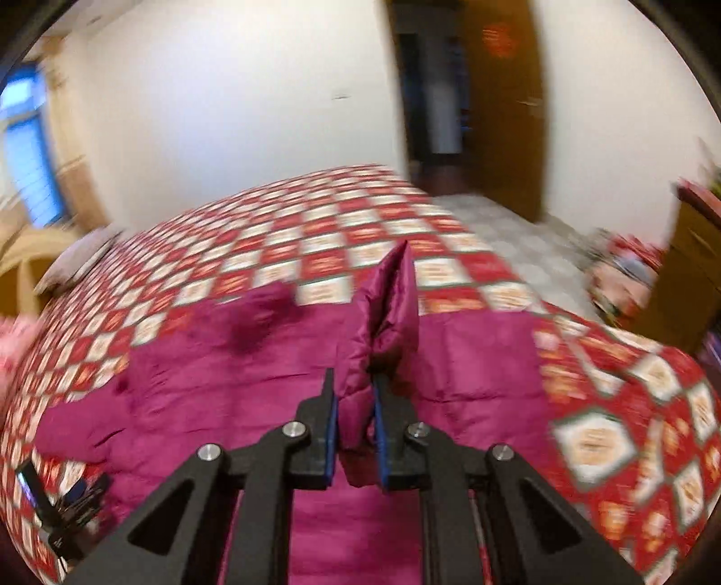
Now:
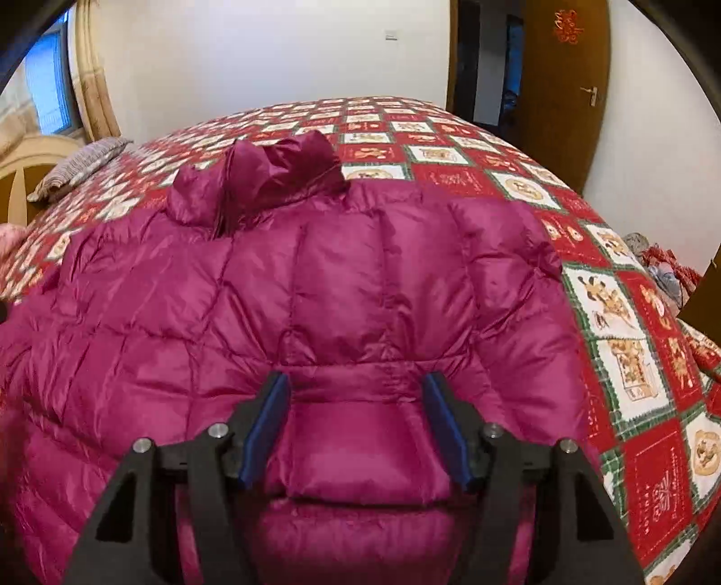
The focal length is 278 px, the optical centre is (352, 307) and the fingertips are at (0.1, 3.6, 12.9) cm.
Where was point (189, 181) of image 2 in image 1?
[209, 315]
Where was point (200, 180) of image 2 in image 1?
[217, 315]
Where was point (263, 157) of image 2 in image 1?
[255, 309]
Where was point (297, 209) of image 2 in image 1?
[281, 336]
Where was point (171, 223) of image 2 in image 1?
[205, 346]
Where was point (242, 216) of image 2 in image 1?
[251, 342]
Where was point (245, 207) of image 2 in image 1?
[252, 337]
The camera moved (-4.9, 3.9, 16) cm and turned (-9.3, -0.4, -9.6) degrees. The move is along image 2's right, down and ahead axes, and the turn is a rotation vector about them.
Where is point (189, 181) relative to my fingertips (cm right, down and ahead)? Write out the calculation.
In image 1: (209, 315)
Lens distortion: too large to triangulate
Depth by eye ~ 21.8 cm
Right of the camera ~ -16.1 cm
Down from the camera ~ -12.5 cm
Offset = (right, down, depth) - fingertips = (-16.1, -12.5, 21.8) - (0.1, 3.6, 12.9) = (-16.2, -16.1, 8.9) cm
Would the fingertips close on that exact spot? no
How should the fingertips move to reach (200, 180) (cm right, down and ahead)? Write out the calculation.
In image 1: (217, 315)
Lens distortion: too large to triangulate
Depth by eye ~ 21.5 cm
Right of the camera ~ -14.5 cm
Down from the camera ~ -12.1 cm
Offset = (right, down, depth) - fingertips = (-14.5, -12.1, 21.5) - (0.1, 3.6, 12.9) = (-14.6, -15.7, 8.6) cm
Would the fingertips close on that exact spot? no
